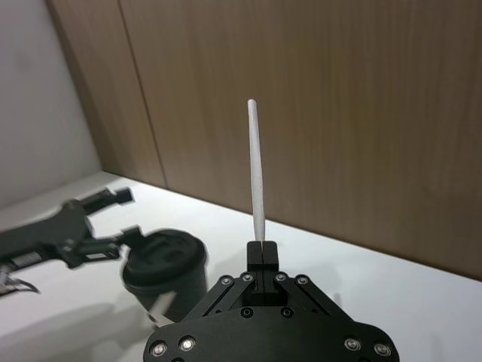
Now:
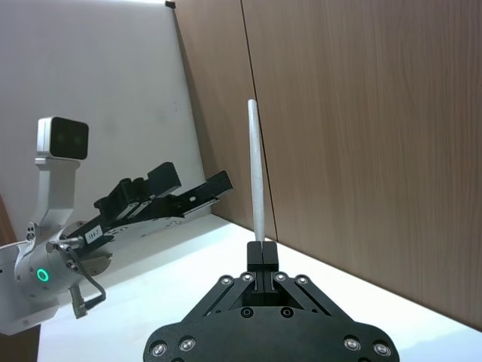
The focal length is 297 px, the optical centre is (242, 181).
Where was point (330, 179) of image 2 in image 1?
[205, 120]
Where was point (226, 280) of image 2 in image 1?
on the gripper
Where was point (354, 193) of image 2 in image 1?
[226, 131]
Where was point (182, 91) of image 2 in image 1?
[47, 32]
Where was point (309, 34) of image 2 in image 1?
out of view
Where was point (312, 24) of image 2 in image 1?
out of view
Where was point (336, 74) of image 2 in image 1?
[198, 9]
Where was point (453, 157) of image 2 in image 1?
[295, 89]
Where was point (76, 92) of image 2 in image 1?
out of view
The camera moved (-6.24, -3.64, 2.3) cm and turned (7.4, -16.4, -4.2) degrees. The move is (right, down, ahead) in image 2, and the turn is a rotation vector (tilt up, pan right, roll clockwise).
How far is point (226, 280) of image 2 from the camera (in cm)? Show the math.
In image 1: it moves with the camera, so can't triangulate
Depth ≈ 14.9 cm
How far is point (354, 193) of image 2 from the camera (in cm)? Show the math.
In image 1: (226, 131)
Lens distortion: small
With the camera's turn undone = (226, 131) rotated by (-7.4, 16.4, 4.2) degrees = (314, 171)
Parallax in x = 314 − 354 = -40 px
Pixels from centre = 314 − 242 = 72 px
Depth = (focal length × move right − pixels from centre × move ahead) / parallax = (297 × (-6.24) − 72 × 2.3) / (-40) = (-1853.28 − 165.6) / (-40) = -2018.88 / (-40) = 50.5 cm
